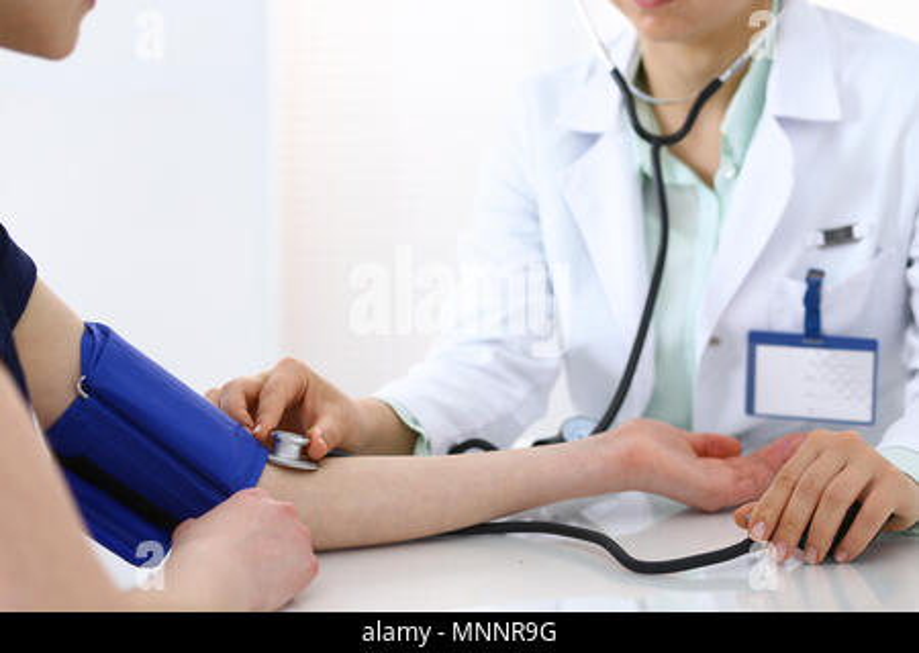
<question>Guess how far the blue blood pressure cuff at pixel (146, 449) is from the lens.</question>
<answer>1.016 m.</answer>
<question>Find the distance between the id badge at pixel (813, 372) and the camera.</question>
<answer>1.284 m.</answer>
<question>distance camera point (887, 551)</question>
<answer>1.046 m.</answer>
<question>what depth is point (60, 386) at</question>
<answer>1.023 m.</answer>
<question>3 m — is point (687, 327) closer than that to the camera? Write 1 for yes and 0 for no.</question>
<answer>1</answer>
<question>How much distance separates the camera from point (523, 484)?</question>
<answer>1.111 m.</answer>
